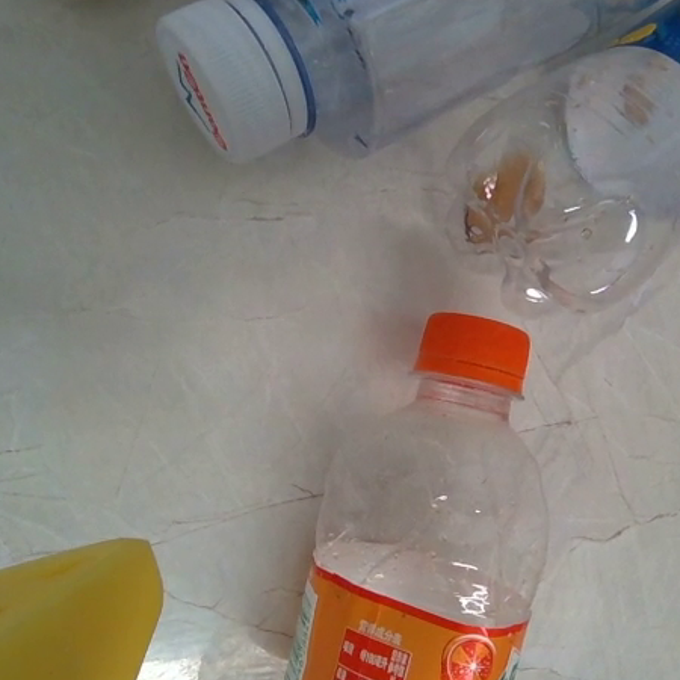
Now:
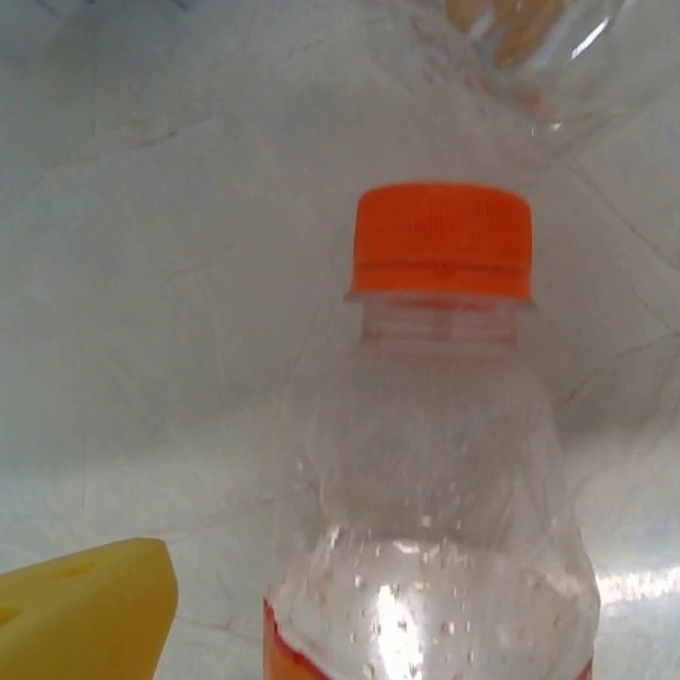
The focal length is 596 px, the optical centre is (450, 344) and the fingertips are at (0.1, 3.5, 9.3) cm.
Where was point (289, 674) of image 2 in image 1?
[374, 613]
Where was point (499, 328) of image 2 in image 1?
[496, 407]
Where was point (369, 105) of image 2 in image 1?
[413, 240]
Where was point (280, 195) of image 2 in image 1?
[341, 282]
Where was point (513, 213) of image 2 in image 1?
[521, 344]
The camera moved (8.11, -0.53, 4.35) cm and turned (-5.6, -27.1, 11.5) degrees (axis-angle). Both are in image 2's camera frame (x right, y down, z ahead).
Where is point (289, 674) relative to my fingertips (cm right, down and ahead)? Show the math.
Same point in image 1: (374, 613)
Lens distortion: small
Corrected for the turn = (374, 613) rotated by (5.6, 27.1, -11.5) degrees = (714, 543)
Shift in x = 714 - 289 = 425 px
Pixels from centre = 714 - 450 = 264 px
Depth = (focal length * move right - pixels from centre * move ahead) / shift = (596 * 8.11 - 264 * 4.35) / 425 = (4833.56 - 1148.4) / 425 = 3685.16 / 425 = 8.7 cm
Right of the camera = (x - centre x) * depth / focal length = (289 - 450) * 8.7 / 596 = -2.4 cm
Down from the camera = (y - centre y) * depth / focal length = (674 - 344) * 8.7 / 596 = 4.8 cm
From the fingertips = (right, down, depth) - fingertips = (-2.4, 4.8, 8.7) - (0.1, 3.5, 9.3) = (-2.5, 1.3, -0.6) cm
Is that point where the fingertips would close? maybe
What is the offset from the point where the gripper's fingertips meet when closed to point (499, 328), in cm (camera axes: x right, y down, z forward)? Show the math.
Same point in image 1: (496, 407)
Lens distortion: small
Corrected for the turn = (496, 407) rotated by (5.6, 27.1, -11.5) degrees = (821, 309)
Shift in x = 821 - 499 = 322 px
Pixels from centre = 821 - 450 = 371 px
Depth = (focal length * move right - pixels from centre * move ahead) / shift = (596 * 8.11 - 371 * 4.35) / 322 = (4833.56 - 1613.85) / 322 = 3219.71 / 322 = 10.0 cm
Right of the camera = (x - centre x) * depth / focal length = (499 - 450) * 10.0 / 596 = 0.8 cm
Down from the camera = (y - centre y) * depth / focal length = (328 - 344) * 10.0 / 596 = -0.3 cm
From the fingertips = (right, down, depth) - fingertips = (0.8, -0.3, 10.0) - (0.1, 3.5, 9.3) = (0.7, -3.8, 0.7) cm
Is that point where the fingertips would close? no
